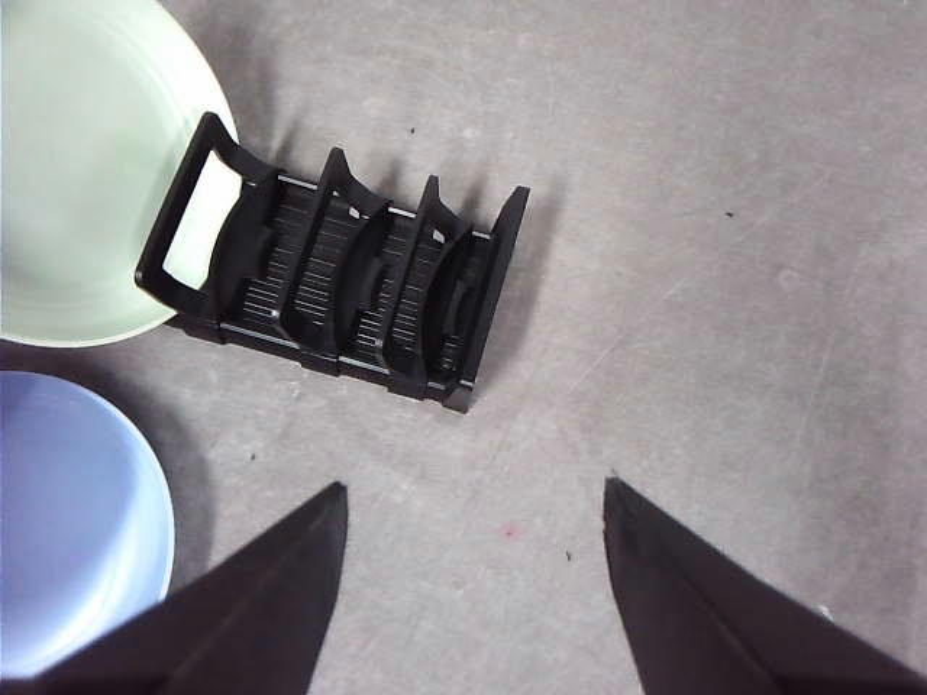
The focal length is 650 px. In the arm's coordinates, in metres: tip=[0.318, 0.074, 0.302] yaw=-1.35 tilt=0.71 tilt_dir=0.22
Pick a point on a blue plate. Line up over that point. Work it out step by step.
Blue plate: pixel (84, 513)
Where the gripper would land: (470, 551)
Offset right in the image ~ -0.216 m
Offset up in the image ~ 0.019 m
Image right, in the arm's axes = (cos(yaw), sin(yaw)) = (cos(-1.35), sin(-1.35)) = (0.219, -0.976)
Image up, in the arm's axes = (-sin(yaw), cos(yaw)) = (0.976, 0.219)
Move = offset right * image right + offset up * image up = -0.216 * (0.219, -0.976) + 0.019 * (0.976, 0.219) = (-0.029, 0.215) m
Target = tip + move = (0.318, 0.074) + (-0.029, 0.215) = (0.289, 0.289) m
Length of the move = sqrt((-0.029)**2 + 0.215**2) = 0.217 m
Lined up already (within 0.02 m)? 0.217 >= 0.02, so no
